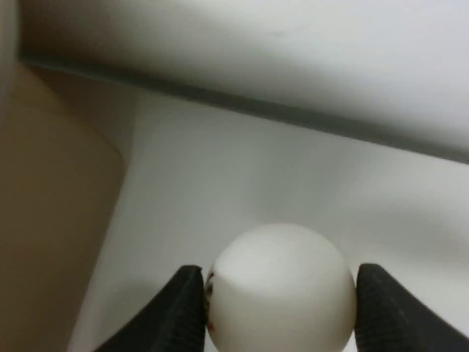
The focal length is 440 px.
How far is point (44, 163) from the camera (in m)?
0.118
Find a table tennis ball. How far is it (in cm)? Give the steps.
Pixel: (280, 286)
Opposite edges: (205, 287), (354, 287)
Size in pixels = 354 - 205 = 149 px
Physical size: about 3.8 cm
Depth = focal length * physical size / size in pixels = 440 * 3.8 / 149 = 11.2 cm
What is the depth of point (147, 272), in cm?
17.1
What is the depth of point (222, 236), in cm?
16.5
